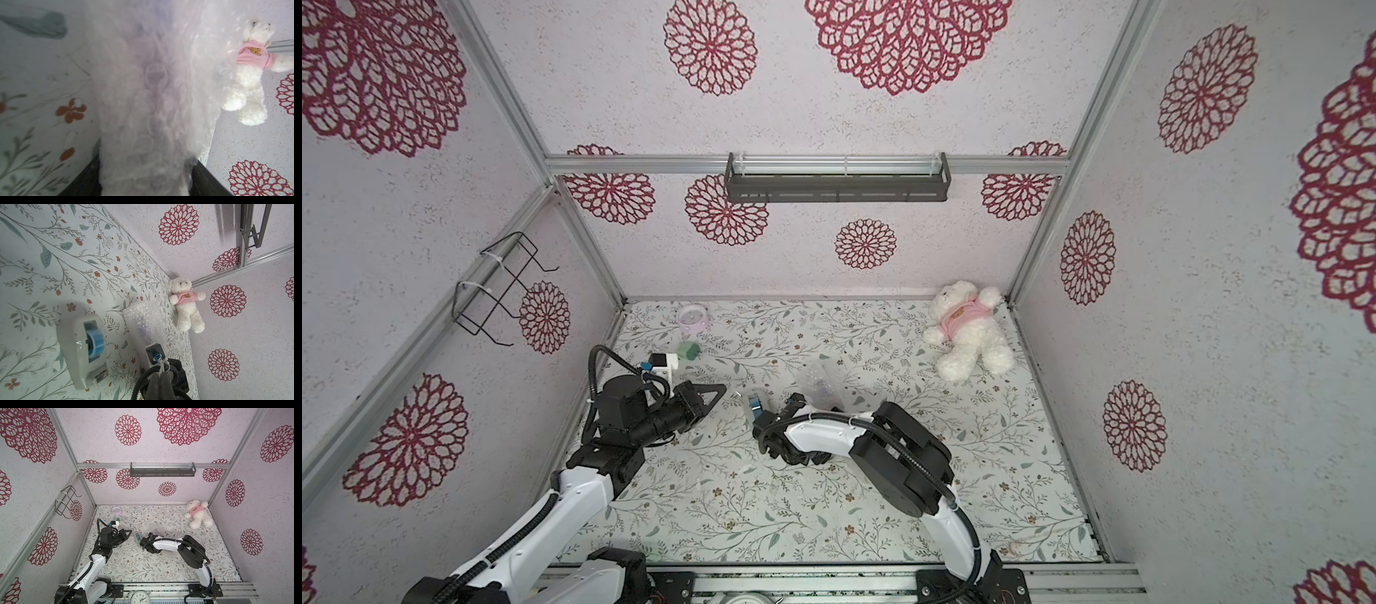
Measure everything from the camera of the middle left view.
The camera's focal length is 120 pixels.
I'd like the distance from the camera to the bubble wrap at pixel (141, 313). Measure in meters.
0.353 meters
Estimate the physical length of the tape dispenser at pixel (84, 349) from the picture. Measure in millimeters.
104 millimeters
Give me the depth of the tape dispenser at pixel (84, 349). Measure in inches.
7.5 inches
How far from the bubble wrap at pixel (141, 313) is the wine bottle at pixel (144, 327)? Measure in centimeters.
4.1 centimeters
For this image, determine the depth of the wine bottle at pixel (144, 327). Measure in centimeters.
34.7 centimeters
